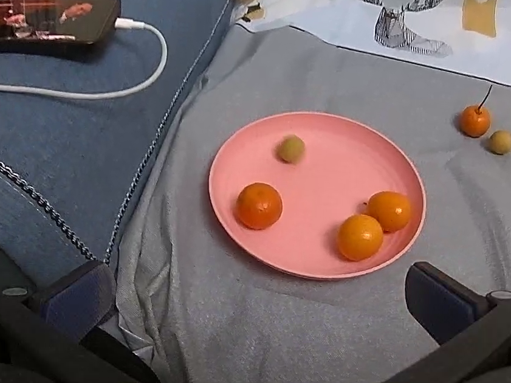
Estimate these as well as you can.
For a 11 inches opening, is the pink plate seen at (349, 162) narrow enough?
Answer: yes
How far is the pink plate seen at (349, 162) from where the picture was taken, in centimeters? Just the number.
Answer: 45.7
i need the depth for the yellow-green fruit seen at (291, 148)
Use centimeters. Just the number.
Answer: 45.0
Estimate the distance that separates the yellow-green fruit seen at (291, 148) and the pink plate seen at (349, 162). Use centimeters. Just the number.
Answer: 6.2
